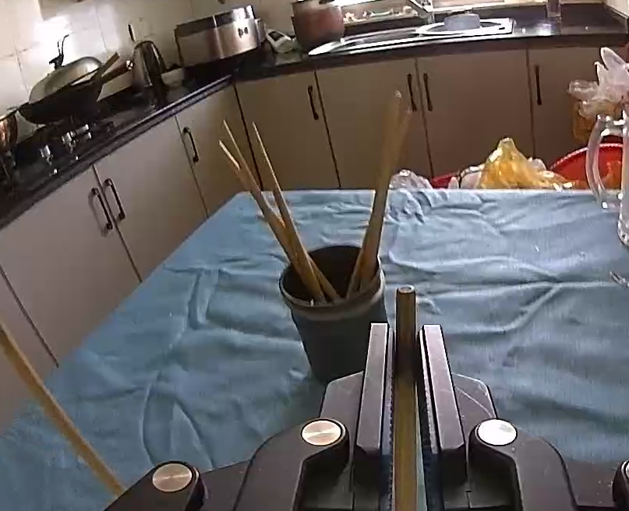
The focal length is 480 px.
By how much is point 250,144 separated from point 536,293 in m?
1.627

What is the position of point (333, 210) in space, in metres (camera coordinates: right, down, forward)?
(0.028, -0.064, 0.690)

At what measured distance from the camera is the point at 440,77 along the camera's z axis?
4.745 ft

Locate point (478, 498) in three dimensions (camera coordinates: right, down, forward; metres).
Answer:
(0.025, 0.040, 0.068)

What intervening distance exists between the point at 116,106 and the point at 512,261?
1.711 m

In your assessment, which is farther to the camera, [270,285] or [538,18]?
[538,18]

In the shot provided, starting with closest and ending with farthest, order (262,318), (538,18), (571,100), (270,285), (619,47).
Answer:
(262,318)
(270,285)
(619,47)
(571,100)
(538,18)

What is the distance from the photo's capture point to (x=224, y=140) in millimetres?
1751

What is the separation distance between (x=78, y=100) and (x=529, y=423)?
5.024 feet

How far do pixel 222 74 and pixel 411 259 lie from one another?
1530 millimetres

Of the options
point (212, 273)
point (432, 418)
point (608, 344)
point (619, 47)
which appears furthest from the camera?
point (619, 47)

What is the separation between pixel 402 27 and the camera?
5.971 ft

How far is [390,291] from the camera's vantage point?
0.501 metres

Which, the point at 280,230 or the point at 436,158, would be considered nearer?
the point at 280,230

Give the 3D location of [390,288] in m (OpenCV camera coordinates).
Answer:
(0.080, 0.036, 0.508)

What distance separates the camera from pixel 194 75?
185.0cm

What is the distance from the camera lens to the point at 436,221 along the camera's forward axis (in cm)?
60.2

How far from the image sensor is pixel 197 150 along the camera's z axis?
1.630 metres

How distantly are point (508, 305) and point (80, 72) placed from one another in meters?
1.444

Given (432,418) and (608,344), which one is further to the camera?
(608,344)

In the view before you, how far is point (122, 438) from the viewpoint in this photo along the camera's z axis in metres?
0.404

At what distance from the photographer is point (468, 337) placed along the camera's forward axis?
0.417 m

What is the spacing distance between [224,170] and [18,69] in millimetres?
910
